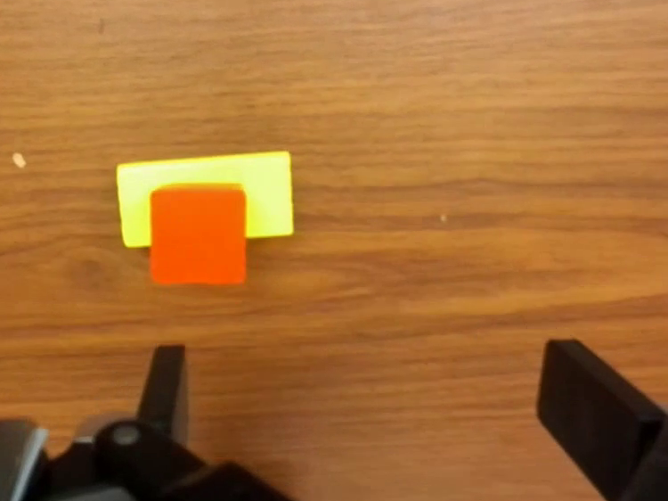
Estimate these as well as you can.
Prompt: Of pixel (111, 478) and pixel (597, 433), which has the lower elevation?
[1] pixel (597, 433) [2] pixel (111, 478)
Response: 1

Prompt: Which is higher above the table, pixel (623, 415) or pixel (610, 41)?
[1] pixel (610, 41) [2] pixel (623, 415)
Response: 2

